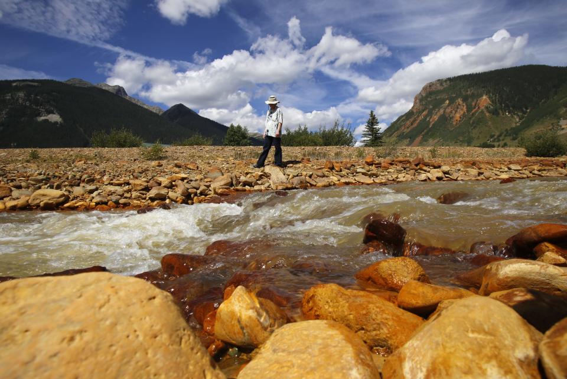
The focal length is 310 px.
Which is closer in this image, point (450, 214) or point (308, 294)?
point (308, 294)

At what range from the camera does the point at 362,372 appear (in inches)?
53.6

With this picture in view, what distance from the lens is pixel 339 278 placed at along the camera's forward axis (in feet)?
10.5

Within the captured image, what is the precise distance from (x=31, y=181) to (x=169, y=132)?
71.1 metres

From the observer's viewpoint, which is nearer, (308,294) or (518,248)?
(308,294)

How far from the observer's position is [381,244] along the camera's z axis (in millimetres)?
4277

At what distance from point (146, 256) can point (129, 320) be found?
13.0 ft

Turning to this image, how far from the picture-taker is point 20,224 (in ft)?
21.5

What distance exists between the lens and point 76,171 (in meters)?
10.0

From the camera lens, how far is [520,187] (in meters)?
8.02

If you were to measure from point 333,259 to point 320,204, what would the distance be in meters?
3.59

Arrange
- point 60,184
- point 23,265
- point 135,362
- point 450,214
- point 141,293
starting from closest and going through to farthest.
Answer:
1. point 135,362
2. point 141,293
3. point 23,265
4. point 450,214
5. point 60,184

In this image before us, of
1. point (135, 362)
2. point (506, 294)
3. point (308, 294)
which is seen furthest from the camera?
point (308, 294)

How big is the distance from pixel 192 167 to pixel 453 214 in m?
8.44

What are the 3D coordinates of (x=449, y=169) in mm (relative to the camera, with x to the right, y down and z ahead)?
(5957, -698, 11031)

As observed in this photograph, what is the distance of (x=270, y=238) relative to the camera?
16.8ft

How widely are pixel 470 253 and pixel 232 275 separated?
9.96ft

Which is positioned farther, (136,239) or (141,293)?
(136,239)

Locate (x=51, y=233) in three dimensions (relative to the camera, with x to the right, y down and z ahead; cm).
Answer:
(-459, 86, 607)

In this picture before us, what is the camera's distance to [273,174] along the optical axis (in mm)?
10062

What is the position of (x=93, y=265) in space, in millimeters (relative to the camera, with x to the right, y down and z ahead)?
(-2814, 1120, 4562)

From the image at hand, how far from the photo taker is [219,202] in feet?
27.4

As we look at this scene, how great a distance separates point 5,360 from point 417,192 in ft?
27.5
